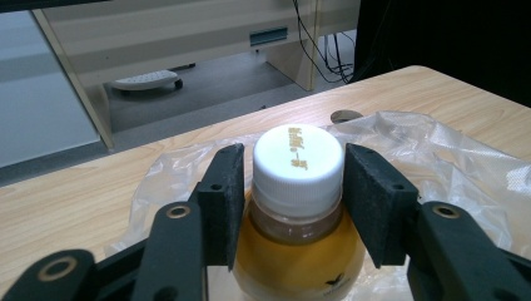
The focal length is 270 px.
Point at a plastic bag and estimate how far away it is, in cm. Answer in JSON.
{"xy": [461, 172], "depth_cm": 22.8}
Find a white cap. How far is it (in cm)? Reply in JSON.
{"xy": [297, 161], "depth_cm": 7.4}
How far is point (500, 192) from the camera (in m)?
0.208
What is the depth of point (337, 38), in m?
1.686
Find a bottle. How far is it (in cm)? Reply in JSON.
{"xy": [301, 247], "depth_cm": 8.1}
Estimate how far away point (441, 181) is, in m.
0.241
